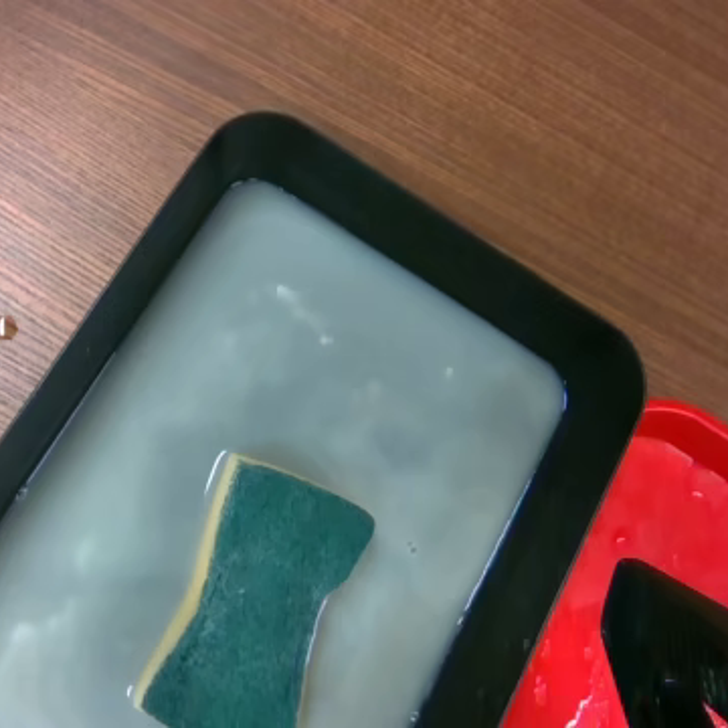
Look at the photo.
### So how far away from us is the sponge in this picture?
225 mm

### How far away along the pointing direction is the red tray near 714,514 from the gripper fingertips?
154 mm

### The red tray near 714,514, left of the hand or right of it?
right

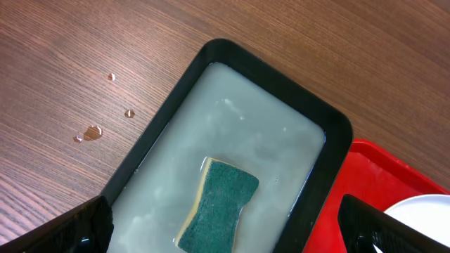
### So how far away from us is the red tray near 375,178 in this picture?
282 mm

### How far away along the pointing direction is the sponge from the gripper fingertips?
106 mm

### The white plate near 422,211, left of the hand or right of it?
right

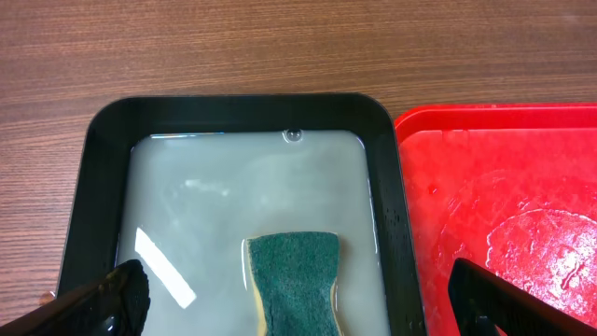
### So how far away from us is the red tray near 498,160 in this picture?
229 mm

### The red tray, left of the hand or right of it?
right

